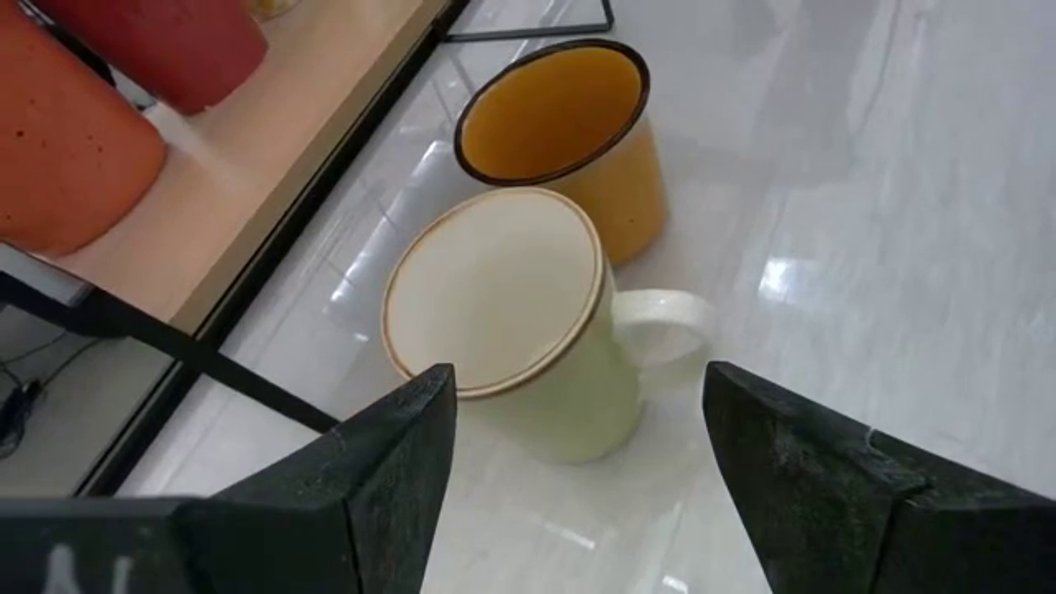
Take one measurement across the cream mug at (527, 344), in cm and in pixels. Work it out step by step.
True span: about 8.2 cm
Edges: (471, 419), (602, 246)
Span in pixels = sqrt((602 - 471)^2 + (419 - 246)^2) = 217 px
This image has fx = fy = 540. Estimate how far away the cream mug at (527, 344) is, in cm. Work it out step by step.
Distance = focal length * true span / span in pixels = 540 * 8.2 / 217 = 20.4 cm
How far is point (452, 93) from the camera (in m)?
0.52
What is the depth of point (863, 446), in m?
0.07
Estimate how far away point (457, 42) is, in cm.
57.4
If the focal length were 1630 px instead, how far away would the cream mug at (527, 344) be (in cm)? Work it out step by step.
Distance = focal length * true span / span in pixels = 1630 * 8.2 / 217 = 61.6 cm
